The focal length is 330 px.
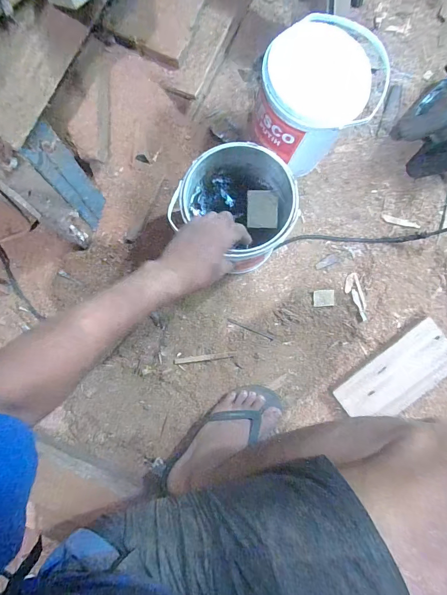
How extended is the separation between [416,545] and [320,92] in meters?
0.61

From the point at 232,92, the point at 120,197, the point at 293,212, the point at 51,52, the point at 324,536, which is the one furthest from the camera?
the point at 232,92

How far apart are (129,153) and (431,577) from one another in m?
0.69

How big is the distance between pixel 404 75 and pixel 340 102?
374 millimetres

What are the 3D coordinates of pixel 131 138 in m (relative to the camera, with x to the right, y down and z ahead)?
(-0.171, -0.298, 0.608)

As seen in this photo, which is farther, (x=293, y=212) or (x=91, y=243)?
(x=91, y=243)

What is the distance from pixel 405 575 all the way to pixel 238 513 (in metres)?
0.15

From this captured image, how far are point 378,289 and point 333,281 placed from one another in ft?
0.31

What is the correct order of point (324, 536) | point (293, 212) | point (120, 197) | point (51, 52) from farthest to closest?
point (120, 197)
point (293, 212)
point (51, 52)
point (324, 536)

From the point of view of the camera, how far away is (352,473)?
291 millimetres

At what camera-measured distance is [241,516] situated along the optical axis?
1.061 ft

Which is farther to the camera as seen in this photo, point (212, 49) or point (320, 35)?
point (212, 49)

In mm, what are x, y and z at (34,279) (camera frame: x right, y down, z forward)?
(-399, -37, 687)

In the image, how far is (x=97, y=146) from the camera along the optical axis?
554 millimetres

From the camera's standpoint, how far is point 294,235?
710 millimetres

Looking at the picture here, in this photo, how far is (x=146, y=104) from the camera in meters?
0.63

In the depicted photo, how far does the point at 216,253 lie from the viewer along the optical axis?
1.388 feet

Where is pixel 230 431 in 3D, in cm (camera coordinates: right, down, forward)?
(1.4, 25.1, 61.3)

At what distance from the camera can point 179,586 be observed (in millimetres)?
321

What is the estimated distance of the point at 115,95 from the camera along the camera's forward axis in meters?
0.59

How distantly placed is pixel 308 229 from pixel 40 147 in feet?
1.68

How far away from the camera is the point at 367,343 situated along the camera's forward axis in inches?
26.43

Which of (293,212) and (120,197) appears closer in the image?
(293,212)
